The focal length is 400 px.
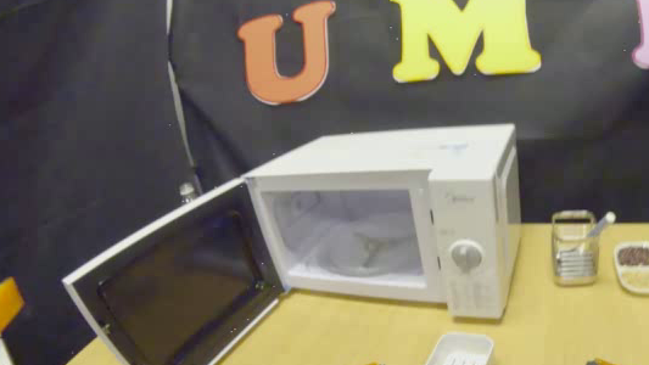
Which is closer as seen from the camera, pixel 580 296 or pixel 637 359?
pixel 637 359

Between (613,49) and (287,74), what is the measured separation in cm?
83.7

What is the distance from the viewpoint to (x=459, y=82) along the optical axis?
0.862 meters

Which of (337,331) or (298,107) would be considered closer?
(337,331)

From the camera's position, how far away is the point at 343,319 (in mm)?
598

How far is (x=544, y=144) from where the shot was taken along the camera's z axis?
77.2cm

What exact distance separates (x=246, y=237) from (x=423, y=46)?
2.118 ft

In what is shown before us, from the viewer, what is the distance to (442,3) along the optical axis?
83.0cm

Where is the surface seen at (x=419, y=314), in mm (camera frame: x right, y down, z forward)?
(138, 232, 555)

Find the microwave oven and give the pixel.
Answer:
(406, 214)

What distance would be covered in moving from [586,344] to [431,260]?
25.9 cm

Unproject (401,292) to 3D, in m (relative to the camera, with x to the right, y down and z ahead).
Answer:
(0.117, 0.200, 0.591)

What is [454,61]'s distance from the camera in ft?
2.809

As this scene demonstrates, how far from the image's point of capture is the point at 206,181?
52.34 inches

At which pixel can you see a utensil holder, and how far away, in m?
(577, 247), 0.512 m

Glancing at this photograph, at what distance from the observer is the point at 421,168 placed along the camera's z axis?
0.481m

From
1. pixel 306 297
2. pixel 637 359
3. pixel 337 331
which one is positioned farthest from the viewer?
pixel 306 297

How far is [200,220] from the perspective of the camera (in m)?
0.577

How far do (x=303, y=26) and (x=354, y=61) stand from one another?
202 millimetres
